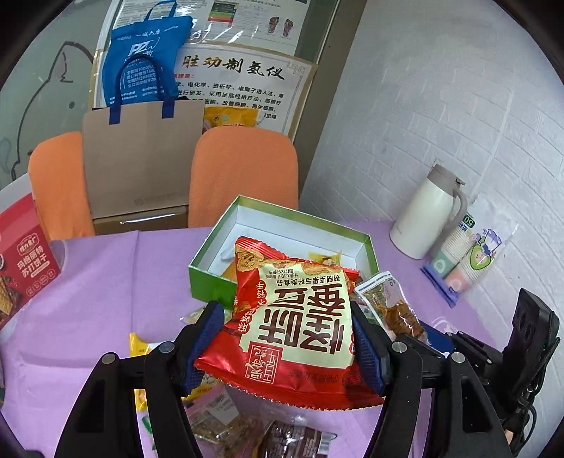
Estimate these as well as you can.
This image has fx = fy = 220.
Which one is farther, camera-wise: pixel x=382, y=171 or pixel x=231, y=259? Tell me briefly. Between pixel x=382, y=171 and pixel x=231, y=259, the more distant from the lens is pixel x=382, y=171.
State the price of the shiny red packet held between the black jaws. I can't tell the packet's price from this photo.
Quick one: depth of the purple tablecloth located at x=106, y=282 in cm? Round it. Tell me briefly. The z-distance from the camera to the purple tablecloth located at x=106, y=282 is 26 centimetres.
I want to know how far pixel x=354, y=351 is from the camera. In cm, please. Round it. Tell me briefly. In camera coordinates, pixel x=354, y=351 has a depth of 9 centimetres.
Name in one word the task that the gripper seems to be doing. Packing
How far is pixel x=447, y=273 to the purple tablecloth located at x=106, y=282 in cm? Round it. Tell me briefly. The distance of pixel x=447, y=273 from the purple tablecloth located at x=106, y=282 is about 74 centimetres.
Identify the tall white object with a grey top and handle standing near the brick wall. A thermos jug
